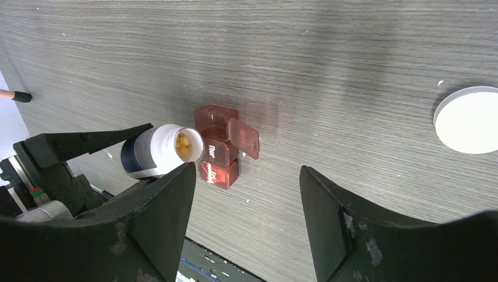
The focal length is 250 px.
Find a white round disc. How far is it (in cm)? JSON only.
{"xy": [465, 116], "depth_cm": 14.8}
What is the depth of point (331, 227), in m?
0.092
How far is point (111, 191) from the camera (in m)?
0.483
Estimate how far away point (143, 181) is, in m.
0.248
